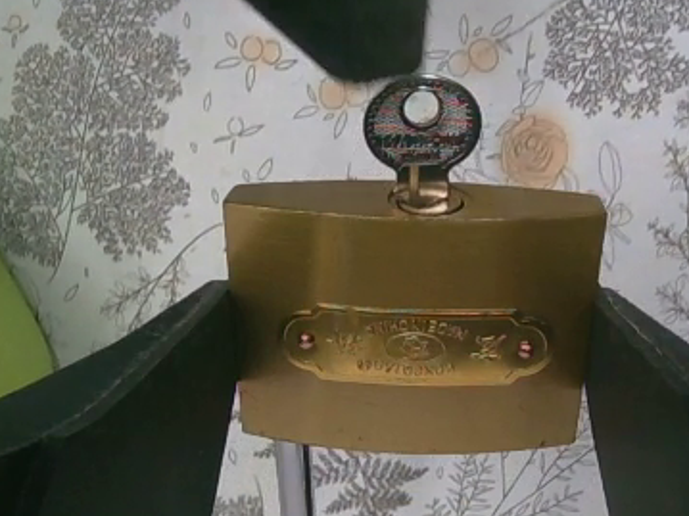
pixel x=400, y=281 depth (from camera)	13.0 cm
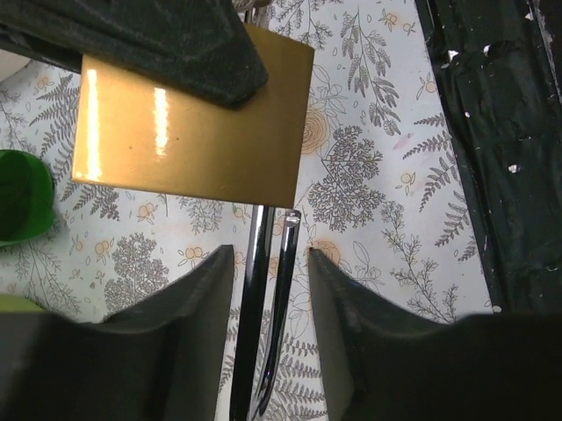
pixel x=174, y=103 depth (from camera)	8.2 cm
